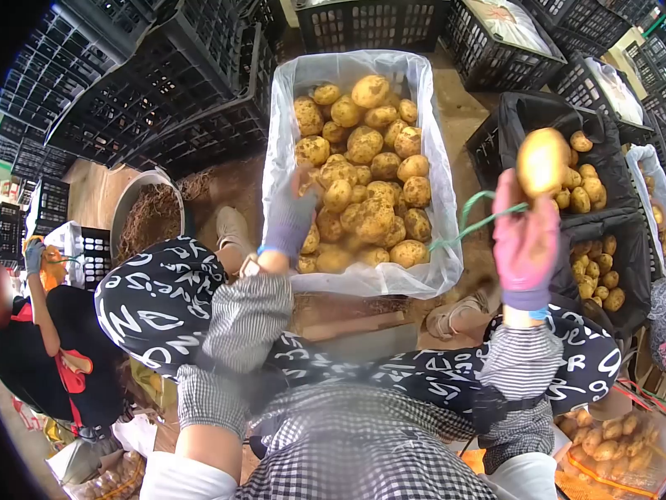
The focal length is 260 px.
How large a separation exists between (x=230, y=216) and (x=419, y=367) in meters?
0.646

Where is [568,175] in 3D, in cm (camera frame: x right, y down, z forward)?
(70.6, -23.7, 50.7)

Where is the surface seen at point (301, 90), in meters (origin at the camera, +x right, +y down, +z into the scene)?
(-0.087, -0.388, 0.540)

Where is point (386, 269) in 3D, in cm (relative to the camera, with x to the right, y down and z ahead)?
(9.0, 3.2, 42.8)

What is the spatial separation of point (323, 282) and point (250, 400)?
234mm

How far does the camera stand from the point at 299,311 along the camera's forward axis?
0.714 meters

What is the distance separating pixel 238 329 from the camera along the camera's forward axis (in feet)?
0.927

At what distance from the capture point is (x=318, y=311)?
71.8 cm

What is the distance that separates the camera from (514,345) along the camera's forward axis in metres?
0.239

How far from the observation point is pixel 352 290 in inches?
15.98

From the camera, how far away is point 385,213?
45.7 centimetres

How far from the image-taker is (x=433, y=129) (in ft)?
1.417

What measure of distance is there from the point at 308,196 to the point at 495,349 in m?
0.330

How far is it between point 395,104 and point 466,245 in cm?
46.6

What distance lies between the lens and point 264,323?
298 millimetres

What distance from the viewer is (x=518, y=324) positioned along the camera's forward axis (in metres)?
0.243

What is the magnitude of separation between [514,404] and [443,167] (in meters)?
0.406
